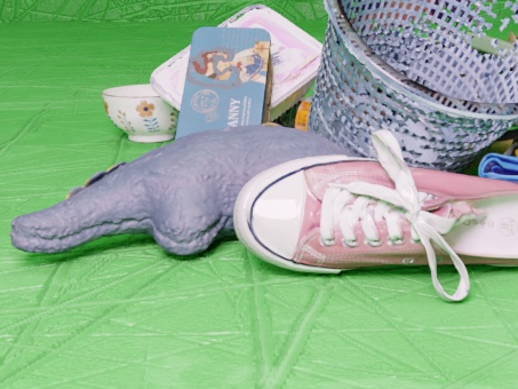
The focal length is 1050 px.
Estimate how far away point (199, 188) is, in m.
0.798
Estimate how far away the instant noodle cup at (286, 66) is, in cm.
118.7
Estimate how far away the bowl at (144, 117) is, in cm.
128.3
